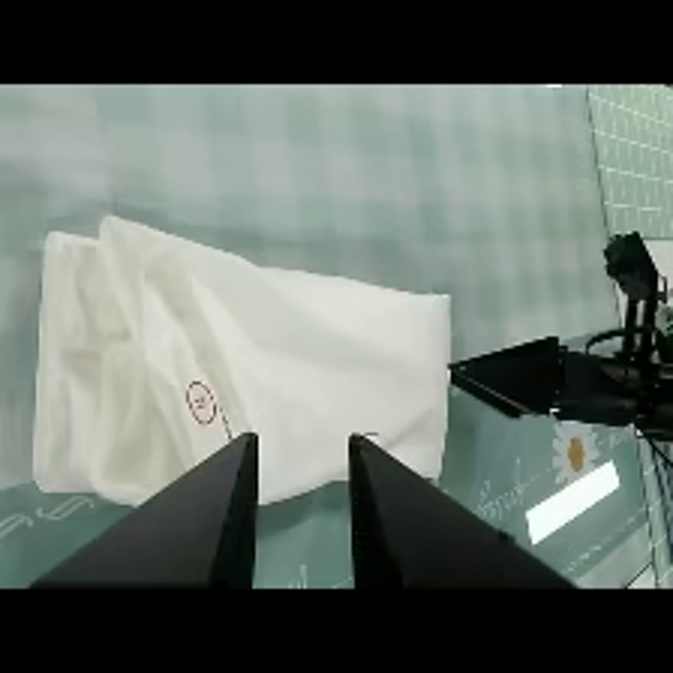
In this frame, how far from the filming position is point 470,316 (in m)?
0.674

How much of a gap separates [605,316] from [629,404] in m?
0.448

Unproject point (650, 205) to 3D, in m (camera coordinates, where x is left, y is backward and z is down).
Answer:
(-0.488, -1.044, -0.206)

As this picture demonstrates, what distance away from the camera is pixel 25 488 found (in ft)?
1.193

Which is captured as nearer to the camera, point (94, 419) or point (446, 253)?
point (94, 419)

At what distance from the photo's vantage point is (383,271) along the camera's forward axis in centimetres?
58.7

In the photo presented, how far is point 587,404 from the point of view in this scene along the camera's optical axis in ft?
1.592

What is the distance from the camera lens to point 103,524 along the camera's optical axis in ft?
1.285

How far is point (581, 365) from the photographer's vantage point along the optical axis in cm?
49.4

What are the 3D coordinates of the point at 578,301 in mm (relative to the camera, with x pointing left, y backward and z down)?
(-309, -842, -54)

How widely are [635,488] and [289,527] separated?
1.947ft

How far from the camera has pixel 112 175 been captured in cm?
41.6

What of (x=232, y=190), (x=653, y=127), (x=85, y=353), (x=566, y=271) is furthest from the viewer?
(x=653, y=127)

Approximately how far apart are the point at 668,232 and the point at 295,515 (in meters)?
0.854

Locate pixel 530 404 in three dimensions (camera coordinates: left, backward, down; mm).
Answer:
(-147, -491, 38)

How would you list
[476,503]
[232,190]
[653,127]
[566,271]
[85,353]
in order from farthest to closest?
1. [653,127]
2. [566,271]
3. [476,503]
4. [232,190]
5. [85,353]

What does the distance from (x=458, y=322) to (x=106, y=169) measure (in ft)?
1.179

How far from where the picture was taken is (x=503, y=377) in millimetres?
497

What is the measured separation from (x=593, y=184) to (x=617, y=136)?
124 mm

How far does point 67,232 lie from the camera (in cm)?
39.3

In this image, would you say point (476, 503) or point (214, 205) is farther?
point (476, 503)

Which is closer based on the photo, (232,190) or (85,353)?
(85,353)

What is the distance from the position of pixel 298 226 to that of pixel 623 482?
584 mm
